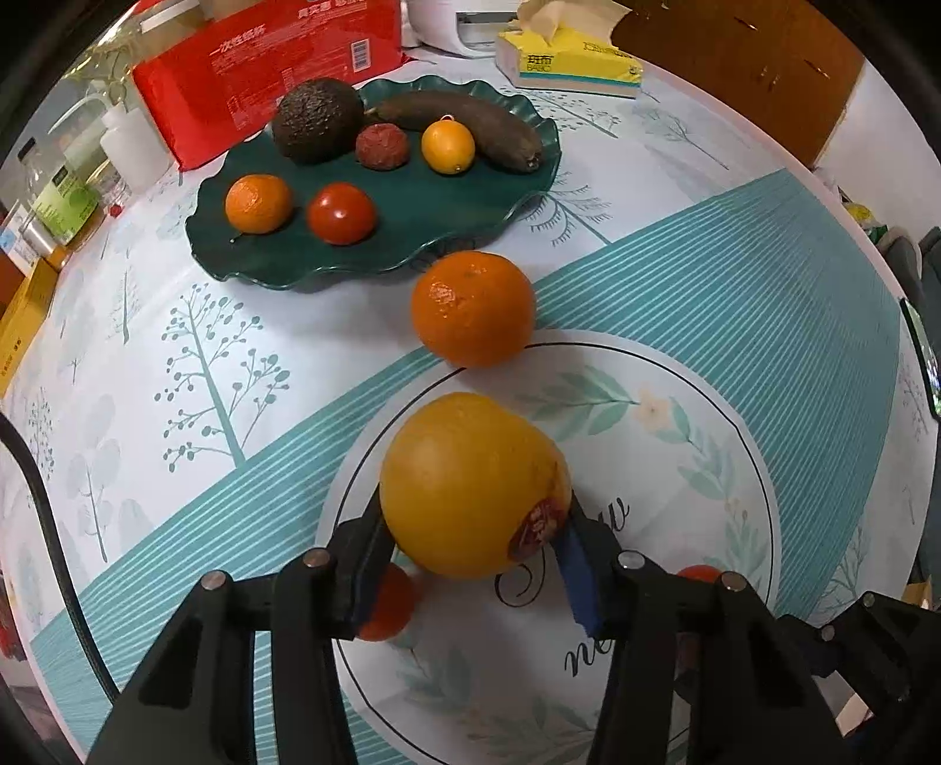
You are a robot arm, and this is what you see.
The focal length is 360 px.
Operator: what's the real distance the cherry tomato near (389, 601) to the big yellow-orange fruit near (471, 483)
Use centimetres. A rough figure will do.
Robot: 5 cm
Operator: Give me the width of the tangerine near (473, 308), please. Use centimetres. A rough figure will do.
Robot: 4 cm
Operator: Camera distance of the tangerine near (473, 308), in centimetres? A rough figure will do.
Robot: 12 cm
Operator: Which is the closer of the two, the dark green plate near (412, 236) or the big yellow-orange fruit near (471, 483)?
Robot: The big yellow-orange fruit
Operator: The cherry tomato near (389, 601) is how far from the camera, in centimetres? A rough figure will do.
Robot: 9 cm
